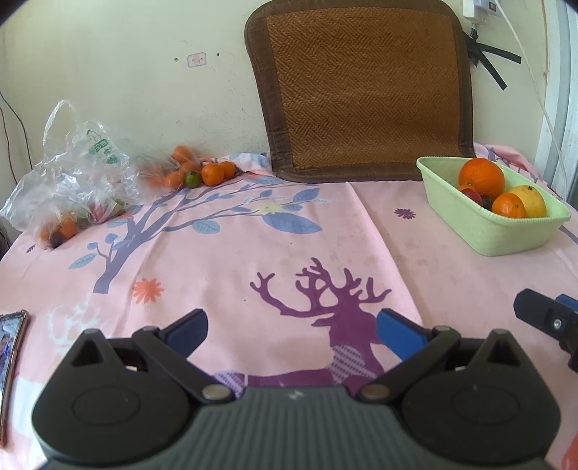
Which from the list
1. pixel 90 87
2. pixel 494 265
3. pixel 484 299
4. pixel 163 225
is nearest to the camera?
pixel 484 299

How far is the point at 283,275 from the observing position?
0.227 m

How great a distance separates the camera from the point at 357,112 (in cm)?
40.4

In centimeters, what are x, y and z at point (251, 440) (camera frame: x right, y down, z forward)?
(-0.9, 3.8, 4.3)

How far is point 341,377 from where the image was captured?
5.90 inches

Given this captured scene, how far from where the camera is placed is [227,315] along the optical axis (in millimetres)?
194

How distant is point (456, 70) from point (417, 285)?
0.412 metres

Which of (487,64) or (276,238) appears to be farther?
(487,64)

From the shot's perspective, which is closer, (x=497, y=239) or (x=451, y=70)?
(x=497, y=239)

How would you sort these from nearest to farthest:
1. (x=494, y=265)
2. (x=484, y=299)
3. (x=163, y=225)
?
(x=484, y=299)
(x=494, y=265)
(x=163, y=225)

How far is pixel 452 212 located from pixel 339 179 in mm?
187

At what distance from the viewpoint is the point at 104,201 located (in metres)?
0.335

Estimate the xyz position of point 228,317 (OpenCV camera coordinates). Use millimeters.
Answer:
(-50, 52, 193)

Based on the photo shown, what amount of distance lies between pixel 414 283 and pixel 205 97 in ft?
1.430

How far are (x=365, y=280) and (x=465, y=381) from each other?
0.524ft

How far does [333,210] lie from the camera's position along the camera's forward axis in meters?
0.309

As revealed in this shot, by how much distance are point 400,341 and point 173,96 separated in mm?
501

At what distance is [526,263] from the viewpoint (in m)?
0.207

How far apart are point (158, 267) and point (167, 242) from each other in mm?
44

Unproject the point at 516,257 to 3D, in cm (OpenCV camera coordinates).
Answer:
(23.6, 0.9, 21.6)

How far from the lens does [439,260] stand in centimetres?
22.6

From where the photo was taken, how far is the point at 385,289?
0.670 ft

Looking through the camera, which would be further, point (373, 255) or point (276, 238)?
point (276, 238)
